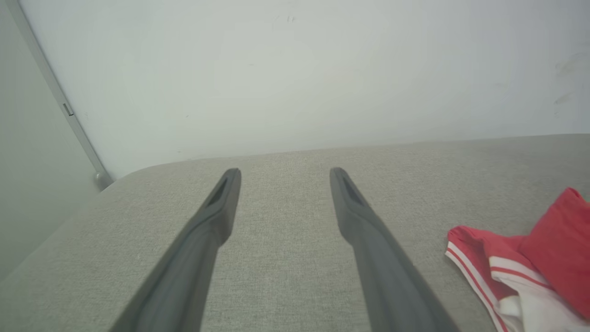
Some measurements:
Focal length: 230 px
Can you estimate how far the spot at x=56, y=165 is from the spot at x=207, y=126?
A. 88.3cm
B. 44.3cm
B.

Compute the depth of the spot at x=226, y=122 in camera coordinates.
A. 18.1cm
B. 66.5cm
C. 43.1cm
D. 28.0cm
B.

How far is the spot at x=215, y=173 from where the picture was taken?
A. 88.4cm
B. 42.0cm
B.

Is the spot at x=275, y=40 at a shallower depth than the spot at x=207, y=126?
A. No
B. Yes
B.

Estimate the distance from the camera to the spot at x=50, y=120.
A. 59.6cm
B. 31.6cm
A.

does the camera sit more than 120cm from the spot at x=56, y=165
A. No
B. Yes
A.

